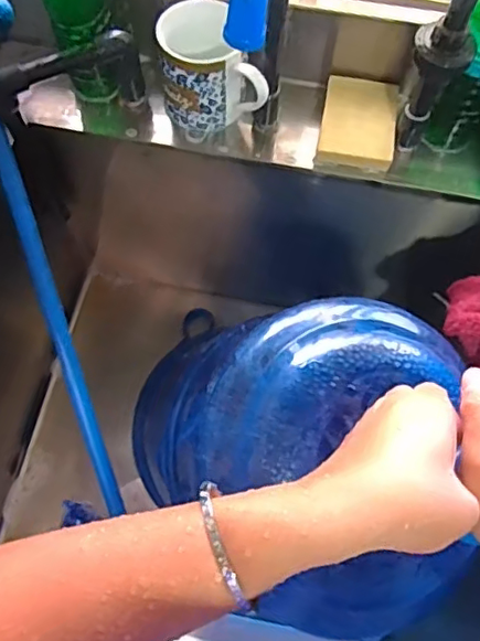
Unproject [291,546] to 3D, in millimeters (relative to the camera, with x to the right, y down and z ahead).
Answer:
(23, 99, 280)

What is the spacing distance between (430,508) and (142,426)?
47.2 cm

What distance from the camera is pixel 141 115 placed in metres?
0.696

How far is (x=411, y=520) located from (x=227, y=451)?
0.610 feet

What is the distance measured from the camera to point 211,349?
0.585m

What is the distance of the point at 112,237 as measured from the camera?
0.978 m

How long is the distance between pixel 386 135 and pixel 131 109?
27.7 cm

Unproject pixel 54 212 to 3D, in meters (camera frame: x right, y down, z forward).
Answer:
(-0.232, -0.136, 0.774)

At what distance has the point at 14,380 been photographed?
82.5 cm

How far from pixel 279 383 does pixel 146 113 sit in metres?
0.394

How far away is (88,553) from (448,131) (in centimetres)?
55.7

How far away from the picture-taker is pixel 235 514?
286mm

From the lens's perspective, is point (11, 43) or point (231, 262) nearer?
point (11, 43)

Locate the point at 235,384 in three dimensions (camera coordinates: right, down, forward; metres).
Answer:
(-0.003, 0.047, 0.462)

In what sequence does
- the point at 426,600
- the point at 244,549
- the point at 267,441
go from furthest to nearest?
1. the point at 426,600
2. the point at 267,441
3. the point at 244,549

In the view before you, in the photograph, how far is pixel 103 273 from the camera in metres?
0.987

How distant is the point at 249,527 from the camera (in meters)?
0.282

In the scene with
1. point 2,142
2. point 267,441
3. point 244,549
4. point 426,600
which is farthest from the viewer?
point 2,142

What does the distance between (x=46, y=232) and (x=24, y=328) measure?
0.418ft

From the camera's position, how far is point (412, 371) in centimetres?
47.2

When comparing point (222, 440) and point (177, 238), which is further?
point (177, 238)

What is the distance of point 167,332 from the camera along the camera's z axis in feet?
3.483
